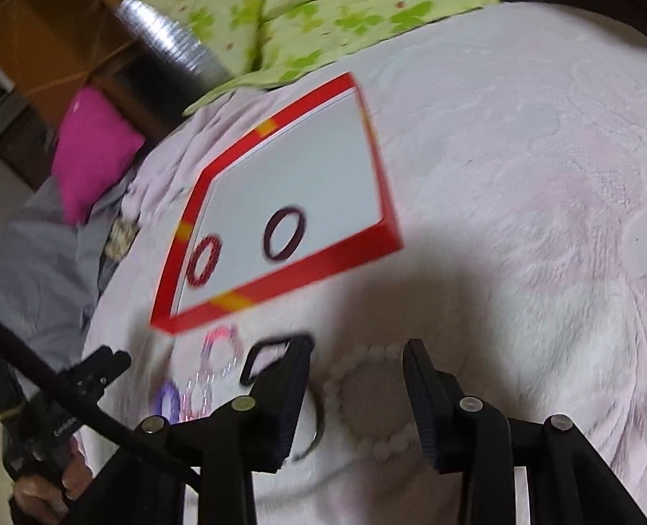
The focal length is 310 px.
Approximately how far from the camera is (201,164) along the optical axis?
1.860ft

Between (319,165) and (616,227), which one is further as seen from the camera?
(319,165)

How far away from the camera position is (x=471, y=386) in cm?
12.8

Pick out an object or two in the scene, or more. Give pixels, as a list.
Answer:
- white bead bracelet [373,399]

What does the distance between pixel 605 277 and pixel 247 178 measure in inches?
14.69

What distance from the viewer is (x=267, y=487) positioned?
0.16 metres

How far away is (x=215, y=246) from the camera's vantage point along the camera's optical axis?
12.81 inches

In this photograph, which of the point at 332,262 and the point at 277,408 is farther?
the point at 332,262

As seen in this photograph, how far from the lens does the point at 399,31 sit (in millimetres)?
428

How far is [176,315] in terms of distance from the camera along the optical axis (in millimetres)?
260

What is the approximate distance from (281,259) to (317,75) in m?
0.43

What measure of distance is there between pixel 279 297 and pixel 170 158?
524 millimetres

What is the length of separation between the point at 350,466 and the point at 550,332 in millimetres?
123

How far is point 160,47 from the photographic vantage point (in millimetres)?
775

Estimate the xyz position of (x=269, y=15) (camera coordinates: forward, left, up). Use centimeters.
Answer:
(61.3, 16.2, 64.8)

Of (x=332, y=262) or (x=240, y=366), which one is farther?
(x=240, y=366)

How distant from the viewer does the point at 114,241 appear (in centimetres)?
67.1

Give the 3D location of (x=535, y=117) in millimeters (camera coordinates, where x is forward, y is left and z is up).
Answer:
(183, -165, 118)
